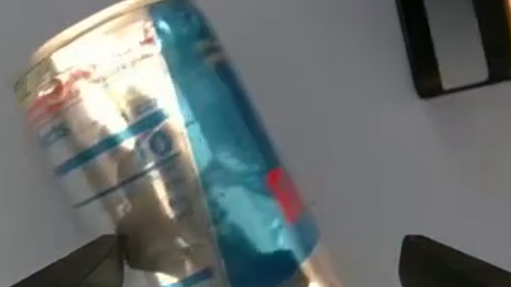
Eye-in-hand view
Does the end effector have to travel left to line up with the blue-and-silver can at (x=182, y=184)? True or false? True
